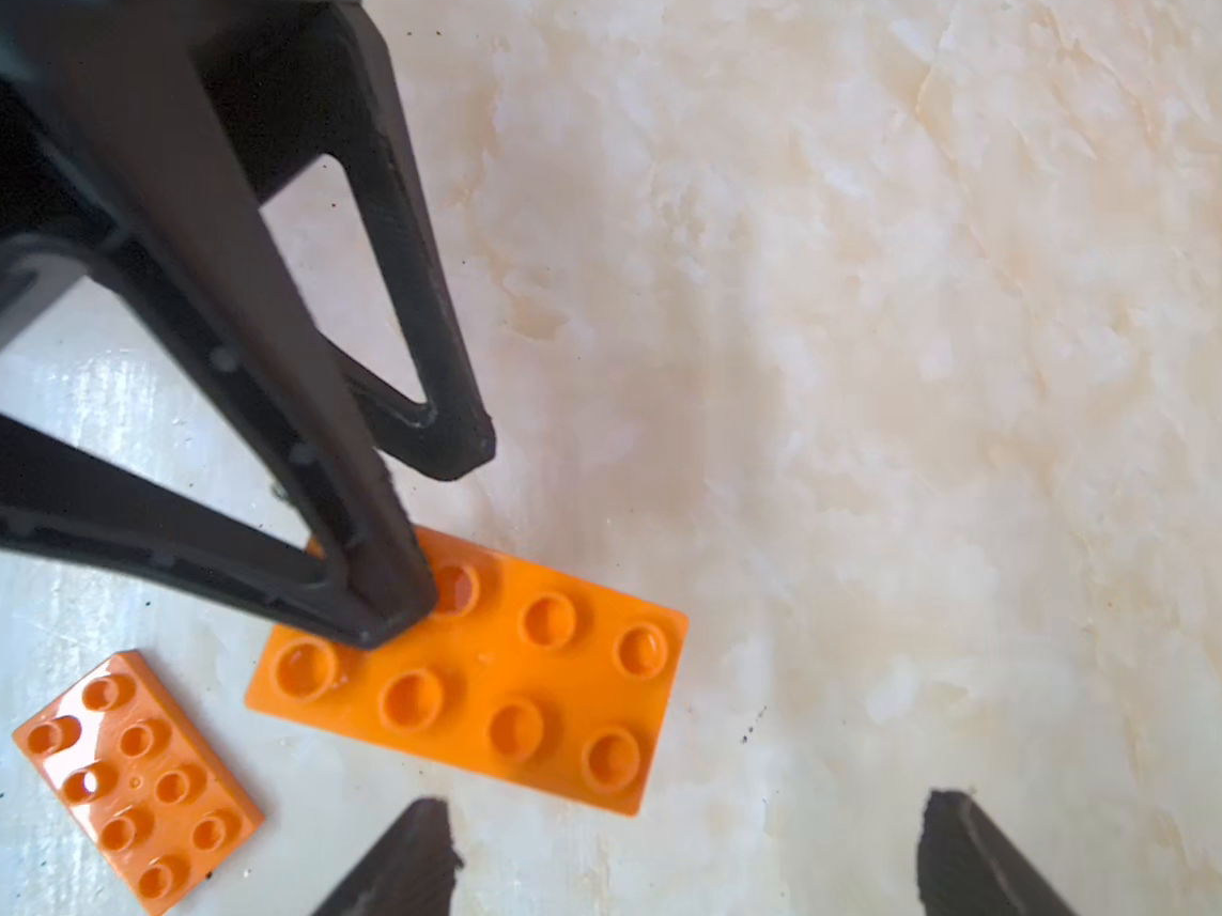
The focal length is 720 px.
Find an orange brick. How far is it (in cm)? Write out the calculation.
Position in the image: (137, 777)
Opposite edges: (69, 688), (210, 870)
Apparent span = √((210 − 69)² + (870 − 688)²) = 230 px
Physical span ≈ 6.4 cm
Distance from the camera = focal length × physical span ÷ apparent span = 720 × 6.4 ÷ 230 = 20.0 cm
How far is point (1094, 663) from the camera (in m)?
0.301
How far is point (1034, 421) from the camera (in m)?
0.316
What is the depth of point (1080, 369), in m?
0.327
